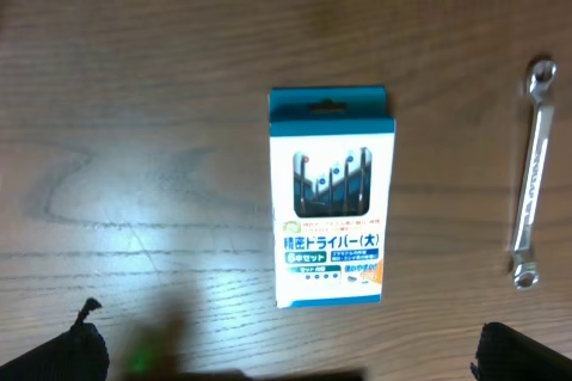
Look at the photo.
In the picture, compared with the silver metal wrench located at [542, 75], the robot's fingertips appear lower.
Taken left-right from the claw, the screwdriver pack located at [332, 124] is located 1.0 inches to the right.
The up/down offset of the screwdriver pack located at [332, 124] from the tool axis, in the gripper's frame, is 0.9 inches up.
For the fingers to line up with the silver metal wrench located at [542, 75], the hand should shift 6.4 inches to the right.
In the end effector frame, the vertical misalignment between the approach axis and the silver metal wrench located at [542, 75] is 1.9 inches up.
